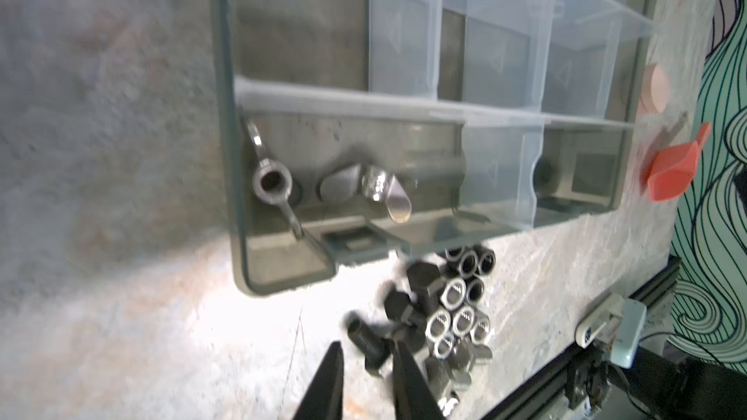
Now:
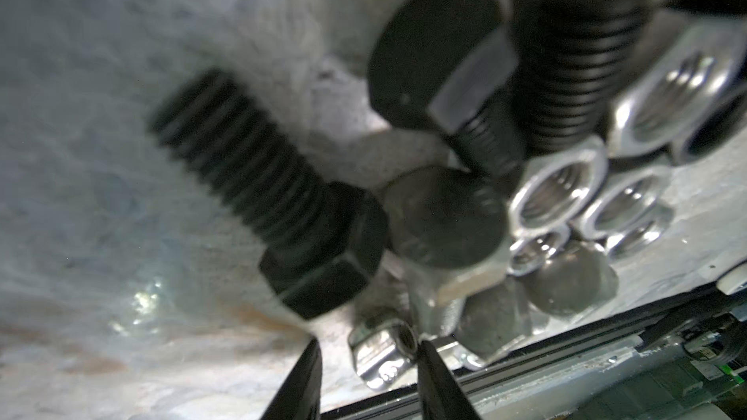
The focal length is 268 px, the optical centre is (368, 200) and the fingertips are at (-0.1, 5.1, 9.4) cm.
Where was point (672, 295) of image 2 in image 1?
[555, 357]
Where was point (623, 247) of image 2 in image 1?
[478, 335]
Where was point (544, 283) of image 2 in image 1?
[455, 359]
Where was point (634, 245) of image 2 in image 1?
[483, 333]
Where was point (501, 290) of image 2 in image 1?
[439, 365]
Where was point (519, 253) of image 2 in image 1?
[439, 348]
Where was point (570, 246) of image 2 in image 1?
[457, 340]
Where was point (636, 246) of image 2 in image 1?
[484, 333]
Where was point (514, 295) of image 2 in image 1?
[444, 367]
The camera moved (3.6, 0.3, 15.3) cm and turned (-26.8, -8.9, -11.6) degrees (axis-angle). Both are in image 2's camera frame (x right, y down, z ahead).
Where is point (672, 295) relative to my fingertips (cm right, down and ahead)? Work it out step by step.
Match in image 1: (555, 357)
Lens distortion: small, but non-square pixels can throw off triangulation
Depth by eye ≈ 19.7 cm
Right of the camera ≈ 22.5 cm
Down from the camera ≈ 6.5 cm
Offset = (right, down, depth) - fingertips = (22.5, 6.5, 19.7) - (-0.1, 5.1, 9.4) = (22.6, 1.4, 10.3) cm
Between the fingers? no
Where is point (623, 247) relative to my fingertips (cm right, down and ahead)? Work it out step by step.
Match in image 1: (478, 335)
Lens distortion: small, but non-square pixels can throw off triangulation
Depth by eye ≈ 8.8 cm
Right of the camera = (x - centre x) · depth / focal length = (623 - 368) · 8.8 / 268 = 8.4 cm
Down from the camera = (y - centre y) · depth / focal length = (247 - 200) · 8.8 / 268 = 1.5 cm
Offset = (right, down, depth) - fingertips = (8.4, 1.5, 8.8) - (-0.1, 5.1, 9.4) = (8.5, -3.6, -0.6) cm
Between the fingers? no
